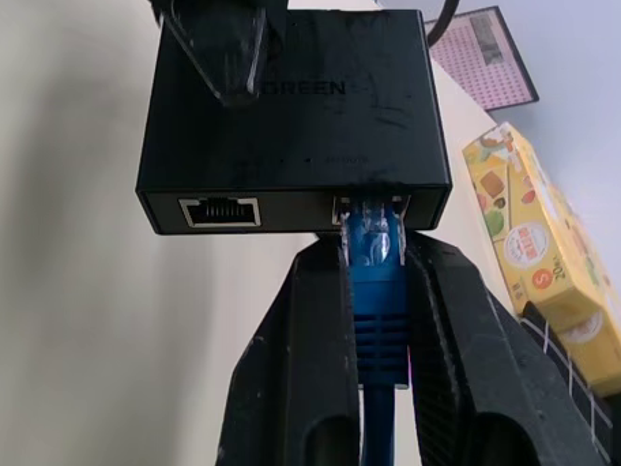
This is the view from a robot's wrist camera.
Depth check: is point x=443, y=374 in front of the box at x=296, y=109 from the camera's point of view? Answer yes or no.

yes

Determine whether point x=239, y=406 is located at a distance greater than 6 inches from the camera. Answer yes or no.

no

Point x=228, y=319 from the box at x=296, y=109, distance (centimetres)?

15.3

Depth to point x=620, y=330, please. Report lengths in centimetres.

50.7

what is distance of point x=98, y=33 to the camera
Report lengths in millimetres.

264

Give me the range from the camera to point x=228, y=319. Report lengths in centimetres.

24.2

